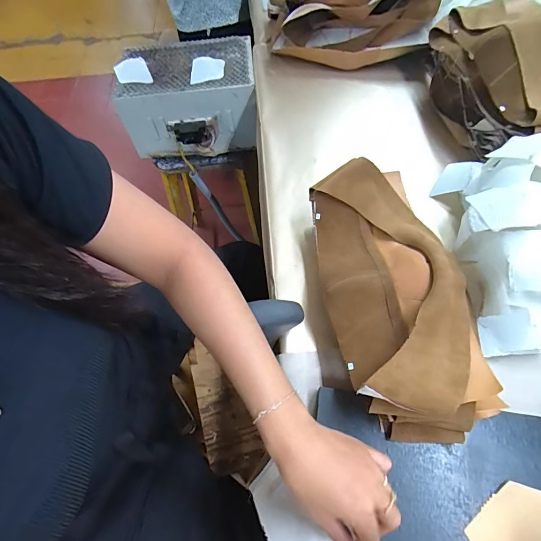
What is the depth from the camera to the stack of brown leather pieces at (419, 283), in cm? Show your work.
Edges: (349, 161), (446, 443)
Physical size across the line of sight ≈ 36.5 cm
Size in pixels = √((446 − 349)² + (443 − 161)²) = 298 px
Focal length ≈ 340 px
Depth = focal length × physical size / size in pixels = 340 × 36.5 / 298 = 41.6 cm
